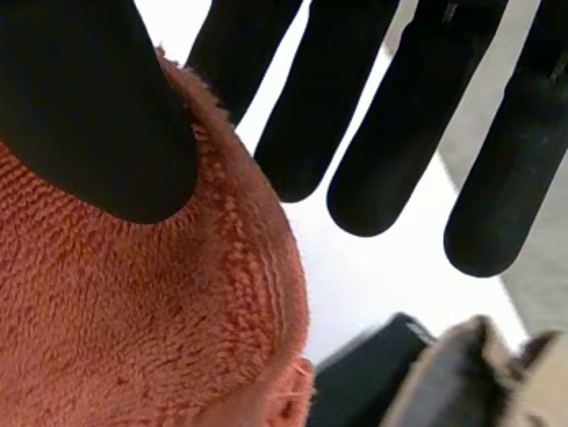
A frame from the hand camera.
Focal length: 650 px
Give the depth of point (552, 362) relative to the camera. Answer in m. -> ~0.273 m
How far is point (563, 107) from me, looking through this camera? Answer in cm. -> ~11.6 cm
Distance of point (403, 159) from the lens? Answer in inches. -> ~5.1 in
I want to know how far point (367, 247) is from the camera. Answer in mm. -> ~497 mm
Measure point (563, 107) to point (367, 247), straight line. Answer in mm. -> ~384 mm
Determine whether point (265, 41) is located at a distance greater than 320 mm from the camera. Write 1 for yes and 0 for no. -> 0
